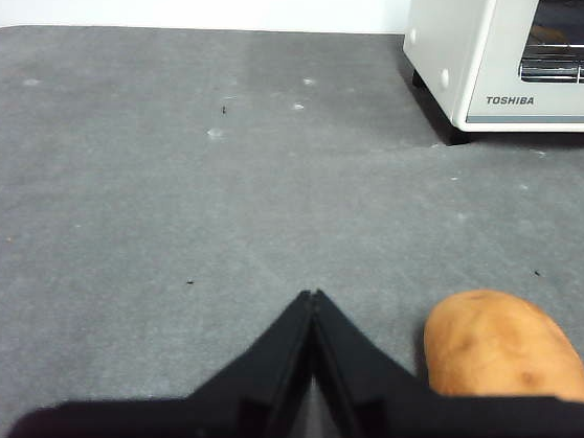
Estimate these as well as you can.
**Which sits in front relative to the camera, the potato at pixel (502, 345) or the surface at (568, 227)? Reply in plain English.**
The potato at pixel (502, 345).

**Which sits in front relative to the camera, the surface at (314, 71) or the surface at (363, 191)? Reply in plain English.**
The surface at (363, 191).

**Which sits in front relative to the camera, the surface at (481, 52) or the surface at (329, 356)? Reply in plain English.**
The surface at (329, 356).

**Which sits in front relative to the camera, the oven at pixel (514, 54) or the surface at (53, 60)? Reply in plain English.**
The oven at pixel (514, 54).

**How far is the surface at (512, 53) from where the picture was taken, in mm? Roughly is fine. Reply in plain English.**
It's 366 mm away.

